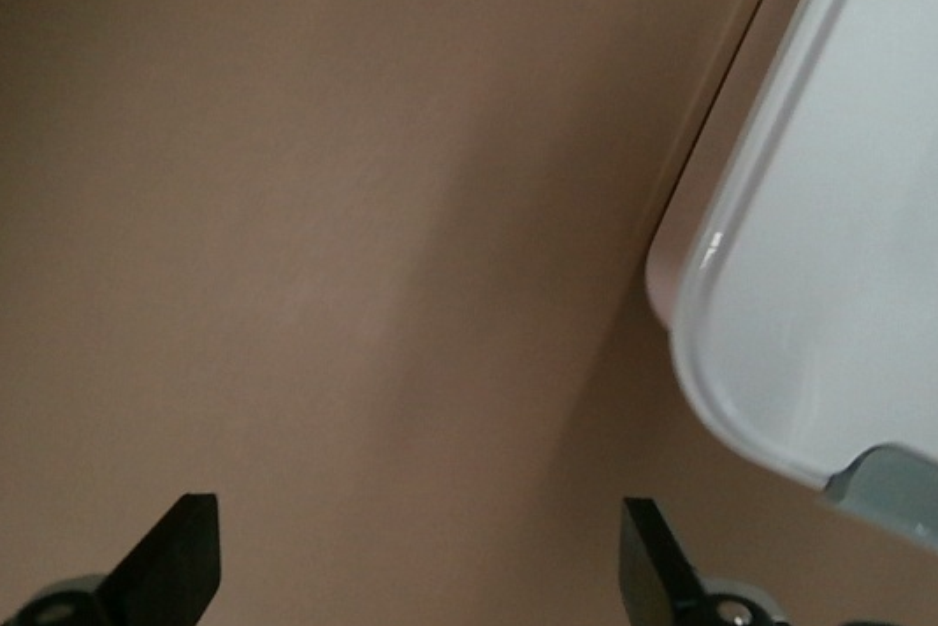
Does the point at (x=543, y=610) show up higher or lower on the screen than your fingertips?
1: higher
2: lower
2
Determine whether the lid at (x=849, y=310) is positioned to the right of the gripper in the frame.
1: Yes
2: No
1
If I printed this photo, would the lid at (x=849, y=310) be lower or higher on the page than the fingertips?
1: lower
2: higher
2
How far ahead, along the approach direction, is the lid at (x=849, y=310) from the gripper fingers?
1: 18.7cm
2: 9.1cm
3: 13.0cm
2
